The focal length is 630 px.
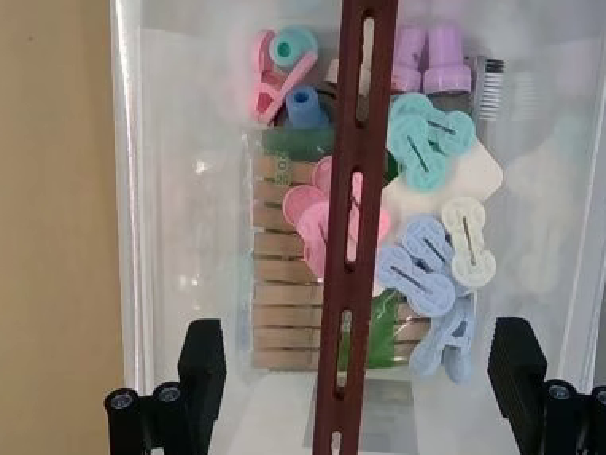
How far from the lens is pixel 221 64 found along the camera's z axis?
14.78 inches

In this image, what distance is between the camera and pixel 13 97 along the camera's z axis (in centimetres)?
44.6

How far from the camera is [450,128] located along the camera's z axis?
1.189 feet

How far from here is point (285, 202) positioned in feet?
1.221

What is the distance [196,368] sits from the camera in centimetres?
16.5

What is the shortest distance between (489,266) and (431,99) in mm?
104

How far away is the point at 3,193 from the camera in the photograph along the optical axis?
1.515 ft

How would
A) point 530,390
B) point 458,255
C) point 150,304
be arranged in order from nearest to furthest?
point 530,390 → point 150,304 → point 458,255

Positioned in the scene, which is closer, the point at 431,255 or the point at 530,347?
the point at 530,347

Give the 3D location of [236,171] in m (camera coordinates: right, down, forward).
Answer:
(-0.041, -0.034, 0.392)

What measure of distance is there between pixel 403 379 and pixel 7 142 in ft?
1.060

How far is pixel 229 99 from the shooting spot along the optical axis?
38.8 centimetres

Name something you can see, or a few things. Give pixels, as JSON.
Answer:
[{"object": "handle", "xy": [353, 196]}]

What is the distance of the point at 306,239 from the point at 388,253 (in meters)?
0.049

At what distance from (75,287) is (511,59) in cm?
34.2

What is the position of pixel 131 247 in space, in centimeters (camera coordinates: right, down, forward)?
(-7.5, 0.9, 27.4)

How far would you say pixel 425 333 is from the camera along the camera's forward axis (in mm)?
374

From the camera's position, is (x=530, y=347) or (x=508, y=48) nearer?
(x=530, y=347)
